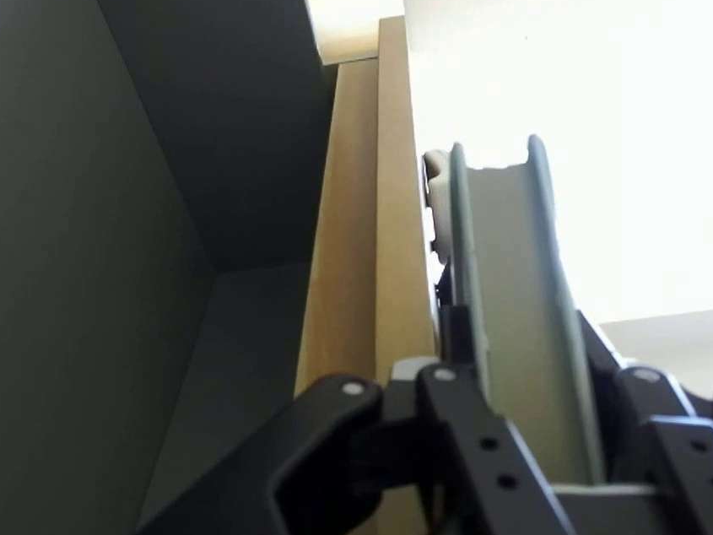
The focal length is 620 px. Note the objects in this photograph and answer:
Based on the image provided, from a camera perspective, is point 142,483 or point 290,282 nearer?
point 142,483

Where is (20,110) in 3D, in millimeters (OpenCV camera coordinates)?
(-205, -97, 397)

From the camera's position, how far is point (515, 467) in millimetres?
90

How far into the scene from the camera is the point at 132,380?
0.50 m

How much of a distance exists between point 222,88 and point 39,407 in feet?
0.97

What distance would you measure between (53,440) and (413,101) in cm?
30.9

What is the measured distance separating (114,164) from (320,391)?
438mm

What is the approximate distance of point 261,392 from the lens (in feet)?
1.90

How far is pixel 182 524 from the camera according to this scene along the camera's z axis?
8.6 cm

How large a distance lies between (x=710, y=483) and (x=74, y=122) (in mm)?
466

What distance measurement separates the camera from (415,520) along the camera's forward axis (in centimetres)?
17.3

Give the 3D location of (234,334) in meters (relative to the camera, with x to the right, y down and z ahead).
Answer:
(-0.124, 0.069, 0.644)

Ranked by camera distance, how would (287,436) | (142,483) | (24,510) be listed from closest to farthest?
(287,436), (24,510), (142,483)

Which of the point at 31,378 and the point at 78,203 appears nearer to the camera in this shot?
the point at 31,378

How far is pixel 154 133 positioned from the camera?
1.896 feet

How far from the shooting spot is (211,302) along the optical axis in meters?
0.68

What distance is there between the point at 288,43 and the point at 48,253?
0.24m

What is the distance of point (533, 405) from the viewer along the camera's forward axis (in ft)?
0.46

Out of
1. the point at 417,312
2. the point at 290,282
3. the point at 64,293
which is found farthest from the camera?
the point at 290,282

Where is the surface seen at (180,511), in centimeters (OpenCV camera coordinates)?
(-2.5, 3.5, 8.9)

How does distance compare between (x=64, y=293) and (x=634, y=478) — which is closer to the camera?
(x=634, y=478)

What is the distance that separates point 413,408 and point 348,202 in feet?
0.84

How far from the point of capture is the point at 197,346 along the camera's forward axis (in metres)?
0.64
